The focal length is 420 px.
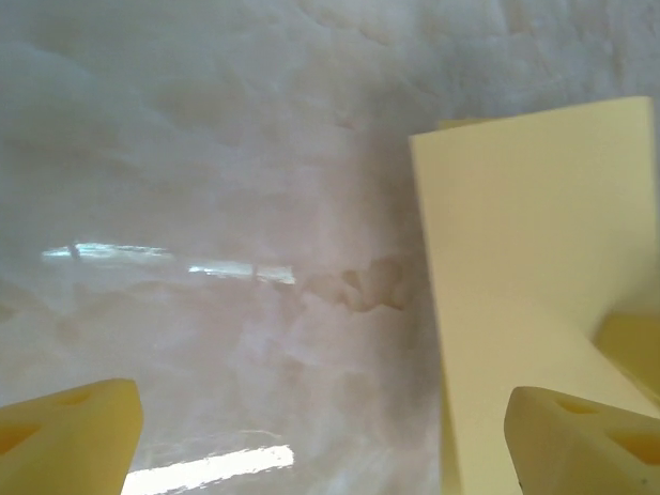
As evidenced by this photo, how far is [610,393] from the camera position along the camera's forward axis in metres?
0.17

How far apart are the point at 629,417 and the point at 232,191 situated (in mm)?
134

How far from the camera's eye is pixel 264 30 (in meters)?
0.16

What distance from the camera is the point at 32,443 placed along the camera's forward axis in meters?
0.06

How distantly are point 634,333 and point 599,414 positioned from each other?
10.1 cm

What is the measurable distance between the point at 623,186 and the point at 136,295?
0.602ft

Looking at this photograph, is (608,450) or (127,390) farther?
(127,390)

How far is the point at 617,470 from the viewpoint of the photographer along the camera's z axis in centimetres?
6.1

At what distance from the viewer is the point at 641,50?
0.40 m

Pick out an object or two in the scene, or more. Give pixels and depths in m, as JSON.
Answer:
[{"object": "sheet", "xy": [532, 226], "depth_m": 0.161}]

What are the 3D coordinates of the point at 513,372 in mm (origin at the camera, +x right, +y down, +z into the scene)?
(72, 49, 166)

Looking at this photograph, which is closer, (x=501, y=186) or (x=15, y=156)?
(x=15, y=156)

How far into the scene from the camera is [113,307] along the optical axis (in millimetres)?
137

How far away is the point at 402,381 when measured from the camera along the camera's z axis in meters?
0.22

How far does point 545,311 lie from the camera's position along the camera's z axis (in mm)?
164

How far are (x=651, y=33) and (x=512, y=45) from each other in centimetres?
25.3

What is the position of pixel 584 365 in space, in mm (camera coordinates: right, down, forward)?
(100, 46, 166)

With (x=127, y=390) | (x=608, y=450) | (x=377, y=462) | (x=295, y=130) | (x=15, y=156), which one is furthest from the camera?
(x=377, y=462)
